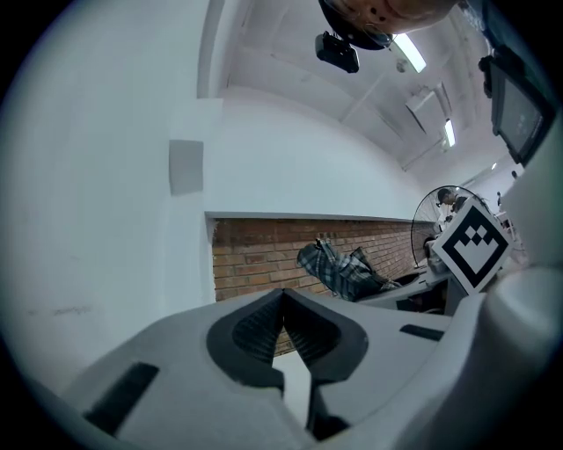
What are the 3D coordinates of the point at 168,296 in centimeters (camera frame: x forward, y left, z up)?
(35.9, 41.5, -26.4)

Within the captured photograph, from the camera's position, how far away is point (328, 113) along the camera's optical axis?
1.659 metres

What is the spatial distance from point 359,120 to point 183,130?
2.638 metres

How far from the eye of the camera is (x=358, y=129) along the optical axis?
6.358 ft

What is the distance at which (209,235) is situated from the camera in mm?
665

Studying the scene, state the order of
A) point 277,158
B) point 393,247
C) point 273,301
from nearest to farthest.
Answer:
point 273,301, point 277,158, point 393,247

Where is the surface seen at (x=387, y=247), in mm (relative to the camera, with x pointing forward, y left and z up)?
(1279, -1210, -263)

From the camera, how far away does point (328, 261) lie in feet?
0.633

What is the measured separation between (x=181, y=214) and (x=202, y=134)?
0.361m

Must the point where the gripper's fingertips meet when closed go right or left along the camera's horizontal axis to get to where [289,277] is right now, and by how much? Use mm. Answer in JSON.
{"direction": "right", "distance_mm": 38}

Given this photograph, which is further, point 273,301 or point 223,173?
point 223,173

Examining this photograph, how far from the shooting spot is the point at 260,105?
3.549ft

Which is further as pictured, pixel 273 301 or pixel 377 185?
pixel 377 185

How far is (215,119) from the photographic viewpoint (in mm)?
599

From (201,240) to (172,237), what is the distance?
11.9cm

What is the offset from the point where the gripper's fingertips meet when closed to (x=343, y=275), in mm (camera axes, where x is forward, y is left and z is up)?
(57, -77, -17)

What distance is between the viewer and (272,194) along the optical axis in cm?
74.2

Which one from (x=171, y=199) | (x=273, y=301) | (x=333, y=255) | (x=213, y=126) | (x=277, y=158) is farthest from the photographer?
(x=277, y=158)

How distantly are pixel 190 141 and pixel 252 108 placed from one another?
0.968 metres

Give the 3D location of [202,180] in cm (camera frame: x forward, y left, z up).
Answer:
(51.8, 35.1, 19.5)

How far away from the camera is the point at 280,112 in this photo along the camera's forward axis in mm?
1145

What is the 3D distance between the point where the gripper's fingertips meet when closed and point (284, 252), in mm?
717

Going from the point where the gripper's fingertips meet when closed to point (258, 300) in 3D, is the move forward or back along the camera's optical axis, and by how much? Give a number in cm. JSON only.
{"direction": "back", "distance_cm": 2.4}

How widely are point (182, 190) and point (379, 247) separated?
1.688 metres

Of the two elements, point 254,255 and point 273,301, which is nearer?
point 273,301

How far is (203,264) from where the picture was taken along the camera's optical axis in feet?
1.663

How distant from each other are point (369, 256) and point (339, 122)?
6.764 feet
